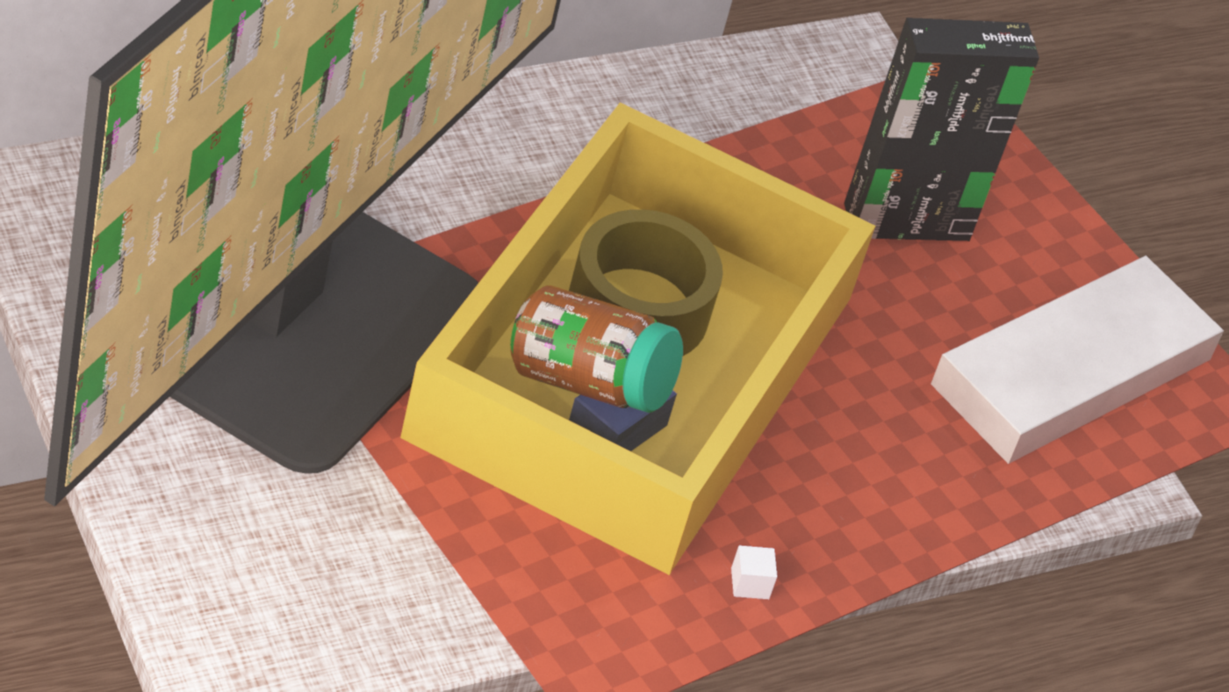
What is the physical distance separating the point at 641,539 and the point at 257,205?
1.104ft

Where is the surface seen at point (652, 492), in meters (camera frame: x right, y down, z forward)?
(0.024, 0.093, 2.197)

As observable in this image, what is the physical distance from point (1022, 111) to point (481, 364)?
4.551ft

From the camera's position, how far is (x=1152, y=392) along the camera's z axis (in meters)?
2.44

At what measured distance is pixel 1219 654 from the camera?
10.311 feet

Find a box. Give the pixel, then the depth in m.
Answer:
(941, 127), 2.408 m

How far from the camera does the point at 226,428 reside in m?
2.25

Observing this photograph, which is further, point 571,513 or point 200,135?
point 571,513

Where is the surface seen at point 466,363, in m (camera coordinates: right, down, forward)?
(-0.098, 0.011, 2.288)

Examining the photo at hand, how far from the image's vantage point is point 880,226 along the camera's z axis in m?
2.48

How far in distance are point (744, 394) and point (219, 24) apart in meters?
0.50

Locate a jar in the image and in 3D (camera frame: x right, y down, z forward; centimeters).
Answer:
[596,349], at (-1.2, 0.3, 224.4)

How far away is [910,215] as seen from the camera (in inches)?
97.33

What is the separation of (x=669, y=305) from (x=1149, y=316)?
35.7 centimetres

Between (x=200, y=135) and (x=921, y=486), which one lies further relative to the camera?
(x=921, y=486)

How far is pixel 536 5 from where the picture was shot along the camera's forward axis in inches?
94.02

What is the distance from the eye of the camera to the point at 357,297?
2339 millimetres

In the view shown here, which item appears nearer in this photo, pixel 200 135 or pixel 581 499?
pixel 200 135

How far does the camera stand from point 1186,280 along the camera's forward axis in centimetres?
346.7
